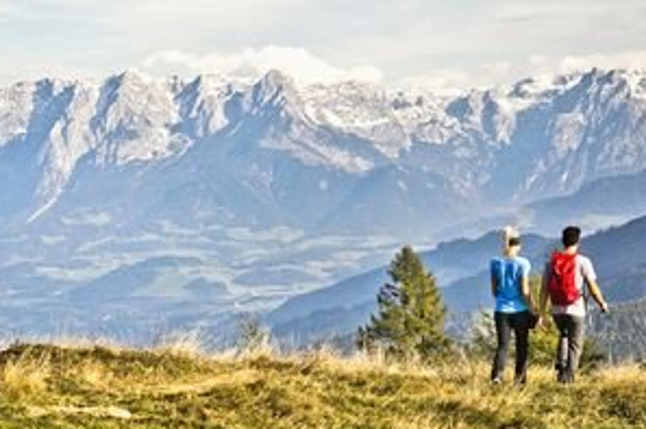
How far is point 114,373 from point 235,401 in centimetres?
260

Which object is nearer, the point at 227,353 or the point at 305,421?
the point at 305,421

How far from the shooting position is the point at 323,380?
44.5ft

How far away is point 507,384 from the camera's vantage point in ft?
48.2

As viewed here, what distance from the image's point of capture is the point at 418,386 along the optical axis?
13570 millimetres

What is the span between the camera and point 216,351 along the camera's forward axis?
1625cm

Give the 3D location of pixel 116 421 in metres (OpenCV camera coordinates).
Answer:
(-2.01, 2.01, 9.10)

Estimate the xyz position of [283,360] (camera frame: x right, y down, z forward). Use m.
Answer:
(-0.64, 2.34, 15.25)

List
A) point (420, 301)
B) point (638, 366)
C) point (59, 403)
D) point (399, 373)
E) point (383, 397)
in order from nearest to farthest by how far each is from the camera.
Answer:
point (59, 403), point (383, 397), point (399, 373), point (638, 366), point (420, 301)

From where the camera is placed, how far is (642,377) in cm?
1548

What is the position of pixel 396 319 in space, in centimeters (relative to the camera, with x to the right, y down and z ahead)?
(467, 674, 6203)

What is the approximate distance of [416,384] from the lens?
13.7 m

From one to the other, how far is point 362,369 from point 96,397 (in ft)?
18.0

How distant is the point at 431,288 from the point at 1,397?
56274mm

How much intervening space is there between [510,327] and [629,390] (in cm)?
236

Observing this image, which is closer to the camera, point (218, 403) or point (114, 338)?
point (218, 403)

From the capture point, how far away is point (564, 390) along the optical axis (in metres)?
14.4

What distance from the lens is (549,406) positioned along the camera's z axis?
12825mm

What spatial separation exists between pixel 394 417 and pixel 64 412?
3802mm

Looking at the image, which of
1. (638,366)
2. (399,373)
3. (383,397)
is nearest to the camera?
(383,397)

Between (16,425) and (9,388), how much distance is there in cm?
142

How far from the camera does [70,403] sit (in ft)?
31.8
